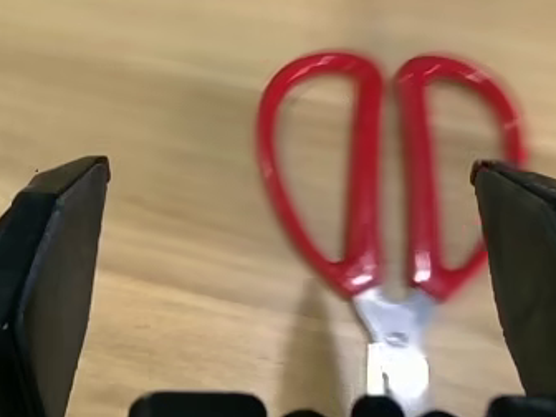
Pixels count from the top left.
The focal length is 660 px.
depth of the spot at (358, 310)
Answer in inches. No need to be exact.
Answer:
Roughly 8 inches.
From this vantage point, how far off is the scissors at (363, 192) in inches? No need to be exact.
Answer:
Looks like 8 inches.
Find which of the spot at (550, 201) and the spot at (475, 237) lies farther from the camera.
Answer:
It would be the spot at (475, 237).
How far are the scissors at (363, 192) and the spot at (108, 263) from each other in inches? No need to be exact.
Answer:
Roughly 3 inches in a straight line.
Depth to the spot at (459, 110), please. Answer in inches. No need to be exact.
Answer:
Estimated at 9 inches.
